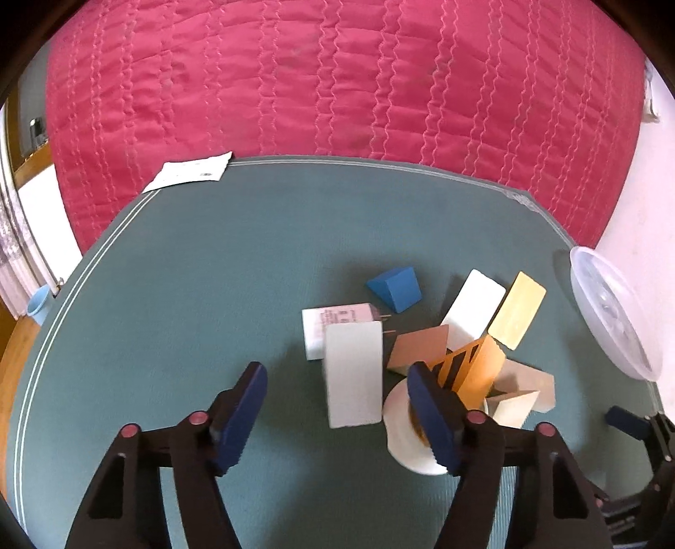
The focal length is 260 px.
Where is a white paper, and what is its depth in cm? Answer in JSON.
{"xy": [209, 168], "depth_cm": 35.8}
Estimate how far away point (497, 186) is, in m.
0.436
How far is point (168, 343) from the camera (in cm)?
15.4
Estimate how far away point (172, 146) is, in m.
0.364
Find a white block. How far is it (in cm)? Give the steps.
Position in the image: (352, 362)
Edge pixels: (324, 375), (382, 373)
Span in pixels = √((382 − 324)² + (375 − 373)²) = 58 px
Physical span ≈ 3.0 cm
Depth = focal length × physical span ÷ span in pixels = 260 × 3.0 ÷ 58 = 13.4 cm
